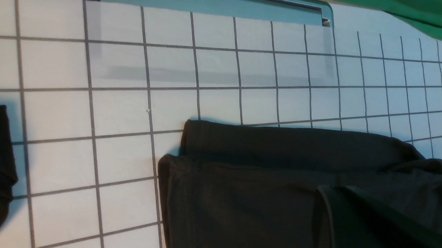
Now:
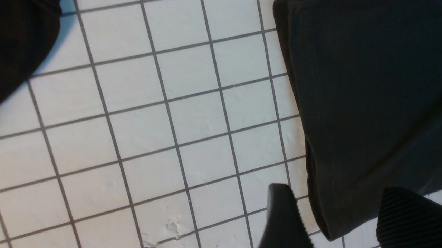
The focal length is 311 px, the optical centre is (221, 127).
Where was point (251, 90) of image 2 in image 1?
out of view
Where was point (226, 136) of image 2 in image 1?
out of view
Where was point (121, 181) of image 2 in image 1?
out of view
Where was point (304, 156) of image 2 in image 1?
out of view
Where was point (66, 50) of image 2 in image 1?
[4, 236]
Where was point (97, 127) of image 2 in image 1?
out of view
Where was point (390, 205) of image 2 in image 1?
on the gripper
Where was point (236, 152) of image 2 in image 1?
out of view
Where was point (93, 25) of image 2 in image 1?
[40, 210]
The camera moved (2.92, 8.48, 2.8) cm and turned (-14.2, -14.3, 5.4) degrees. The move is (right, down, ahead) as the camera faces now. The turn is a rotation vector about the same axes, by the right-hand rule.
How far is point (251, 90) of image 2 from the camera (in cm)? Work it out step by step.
In image 1: out of view, so can't triangulate
Depth ~ 26.9 cm
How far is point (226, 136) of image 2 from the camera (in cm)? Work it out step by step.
In image 1: out of view, so can't triangulate
Depth ~ 27.0 cm
